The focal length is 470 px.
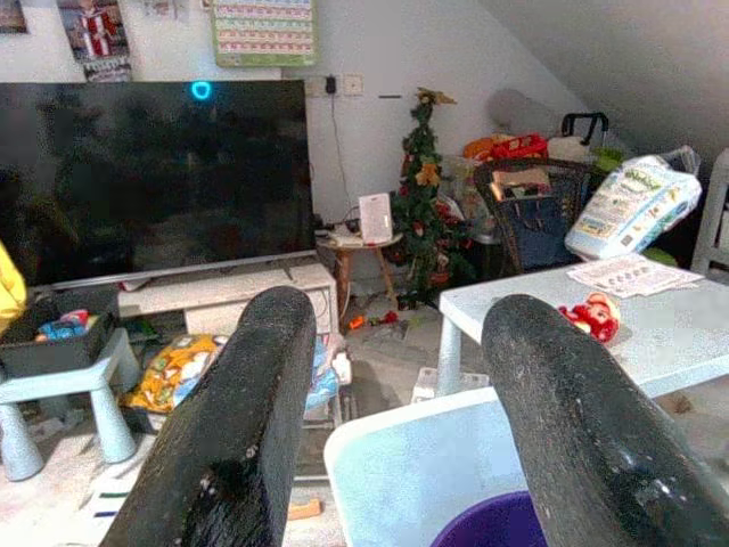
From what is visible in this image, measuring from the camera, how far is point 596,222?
1.512 metres

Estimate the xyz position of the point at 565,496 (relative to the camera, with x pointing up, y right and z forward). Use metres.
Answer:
(-0.032, 0.029, 0.066)

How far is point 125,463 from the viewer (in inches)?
48.48

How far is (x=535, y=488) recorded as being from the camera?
7.7 centimetres

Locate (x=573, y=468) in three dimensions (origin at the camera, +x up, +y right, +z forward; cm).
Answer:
(-2.7, 2.9, 6.4)

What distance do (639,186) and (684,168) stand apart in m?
0.172

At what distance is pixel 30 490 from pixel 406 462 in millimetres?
1176

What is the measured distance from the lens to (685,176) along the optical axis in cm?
141.2

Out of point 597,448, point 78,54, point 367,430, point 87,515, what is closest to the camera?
point 597,448

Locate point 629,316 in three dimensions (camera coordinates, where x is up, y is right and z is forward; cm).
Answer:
(-9.5, 58.3, 102.1)

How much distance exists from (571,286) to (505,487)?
2.579 feet

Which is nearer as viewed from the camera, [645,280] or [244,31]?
[645,280]

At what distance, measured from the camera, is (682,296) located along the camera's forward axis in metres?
1.113

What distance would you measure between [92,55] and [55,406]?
111.1 cm

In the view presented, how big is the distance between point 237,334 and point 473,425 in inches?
17.92

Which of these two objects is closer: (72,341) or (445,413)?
(445,413)

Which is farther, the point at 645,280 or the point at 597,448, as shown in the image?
the point at 645,280

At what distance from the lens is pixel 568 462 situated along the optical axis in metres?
0.065

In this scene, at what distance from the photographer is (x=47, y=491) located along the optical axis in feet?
3.799

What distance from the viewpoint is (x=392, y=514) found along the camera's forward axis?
48.0 cm

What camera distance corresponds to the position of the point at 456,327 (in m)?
1.145

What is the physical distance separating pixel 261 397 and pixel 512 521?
450mm

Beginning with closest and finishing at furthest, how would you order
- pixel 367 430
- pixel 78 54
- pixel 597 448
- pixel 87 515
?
pixel 597 448 < pixel 367 430 < pixel 87 515 < pixel 78 54
